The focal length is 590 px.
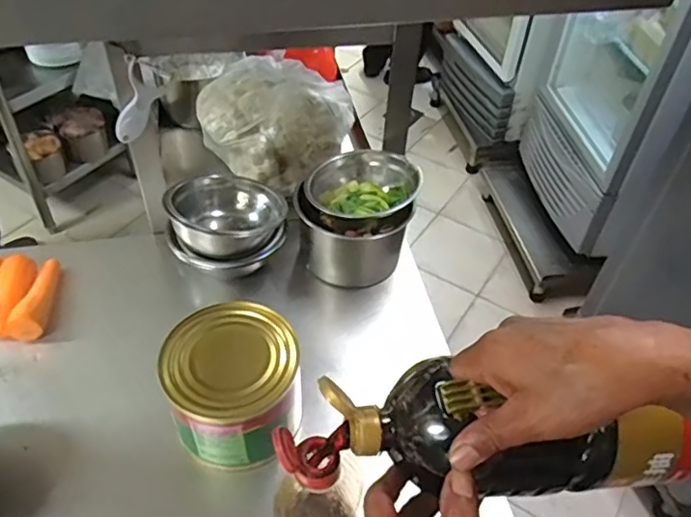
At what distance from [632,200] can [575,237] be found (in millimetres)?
386

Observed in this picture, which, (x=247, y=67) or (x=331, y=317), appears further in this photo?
(x=247, y=67)

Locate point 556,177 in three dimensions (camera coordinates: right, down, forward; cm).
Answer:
(70.4, -26.9, 197.6)

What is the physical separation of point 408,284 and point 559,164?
1.261 meters

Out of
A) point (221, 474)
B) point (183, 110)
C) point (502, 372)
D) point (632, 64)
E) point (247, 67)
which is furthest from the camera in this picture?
point (632, 64)

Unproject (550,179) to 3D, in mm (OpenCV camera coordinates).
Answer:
(698, -268, 2014)

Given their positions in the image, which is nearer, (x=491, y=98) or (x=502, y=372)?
(x=502, y=372)

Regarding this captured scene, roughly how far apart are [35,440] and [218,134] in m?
0.561

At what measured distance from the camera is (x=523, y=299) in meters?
2.018

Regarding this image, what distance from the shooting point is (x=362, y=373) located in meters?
0.800

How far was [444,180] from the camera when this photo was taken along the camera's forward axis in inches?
95.36

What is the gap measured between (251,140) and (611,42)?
1.380m

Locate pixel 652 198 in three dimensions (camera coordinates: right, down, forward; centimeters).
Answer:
(73.5, -14.4, 141.4)

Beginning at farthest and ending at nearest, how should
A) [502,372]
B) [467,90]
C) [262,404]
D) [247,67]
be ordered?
[467,90] > [247,67] > [262,404] > [502,372]

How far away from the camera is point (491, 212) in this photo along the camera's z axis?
236.8 centimetres

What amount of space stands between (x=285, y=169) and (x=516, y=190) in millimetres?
1371

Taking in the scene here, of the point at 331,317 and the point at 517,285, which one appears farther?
the point at 517,285

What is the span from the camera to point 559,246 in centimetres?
197.5

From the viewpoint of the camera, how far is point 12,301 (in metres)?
0.814

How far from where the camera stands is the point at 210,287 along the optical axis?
907 mm

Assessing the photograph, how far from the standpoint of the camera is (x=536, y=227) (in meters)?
2.063

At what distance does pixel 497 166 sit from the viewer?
2.320 m

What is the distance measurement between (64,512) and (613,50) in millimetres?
1938
